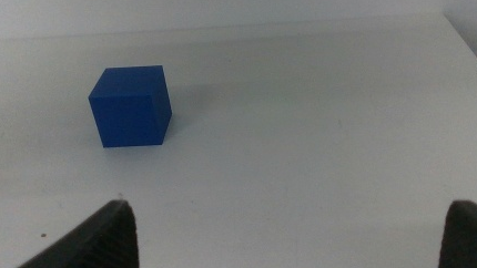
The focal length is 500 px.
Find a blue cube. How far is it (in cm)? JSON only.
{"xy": [130, 101], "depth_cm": 40.1}
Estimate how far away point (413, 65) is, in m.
0.52
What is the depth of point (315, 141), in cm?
41.7
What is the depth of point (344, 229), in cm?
32.9
